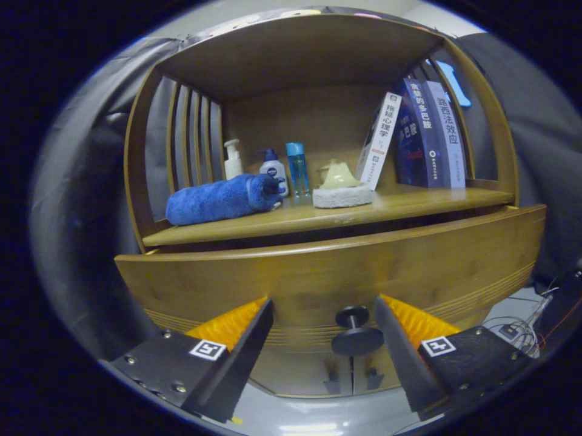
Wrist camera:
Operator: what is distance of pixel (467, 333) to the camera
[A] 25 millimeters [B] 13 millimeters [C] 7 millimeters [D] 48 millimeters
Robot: [D] 48 millimeters
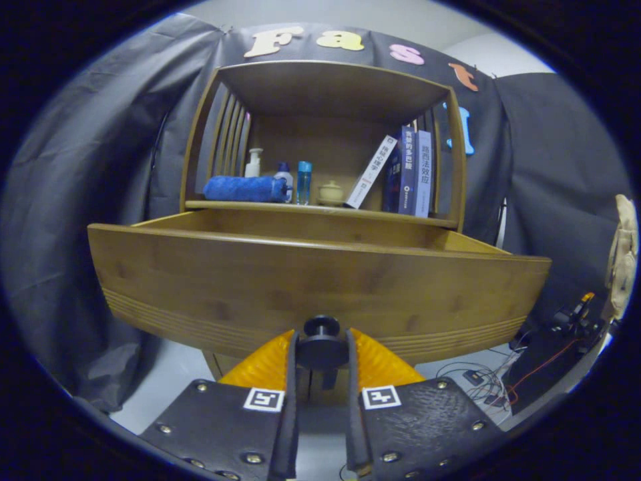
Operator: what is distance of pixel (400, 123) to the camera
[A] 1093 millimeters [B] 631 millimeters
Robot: [B] 631 millimeters
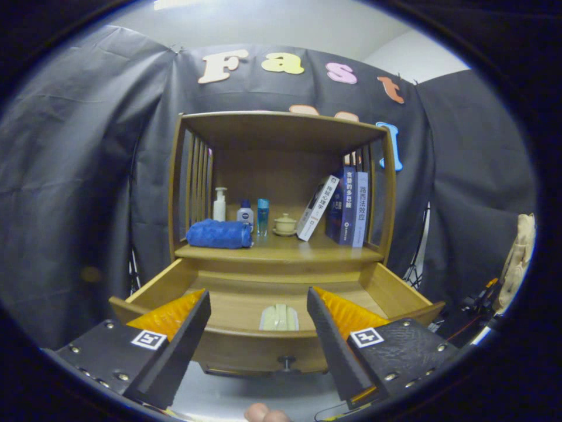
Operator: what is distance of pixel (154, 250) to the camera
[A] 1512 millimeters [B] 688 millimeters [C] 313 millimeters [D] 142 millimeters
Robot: [B] 688 millimeters
